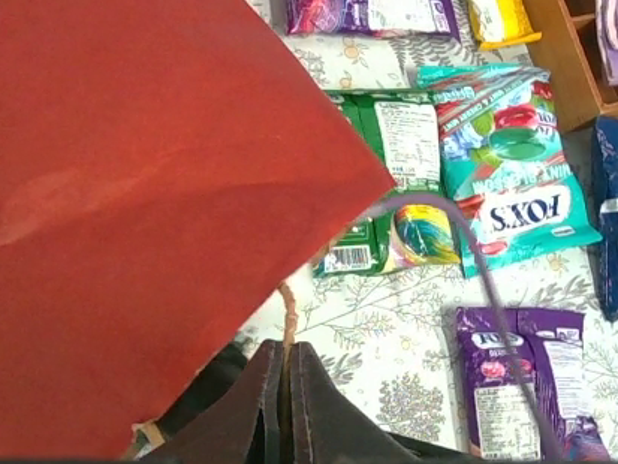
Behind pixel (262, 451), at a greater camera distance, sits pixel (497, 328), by 0.38 m.
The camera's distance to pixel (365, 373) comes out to 0.43 m.
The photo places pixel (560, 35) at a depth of 0.54 m.
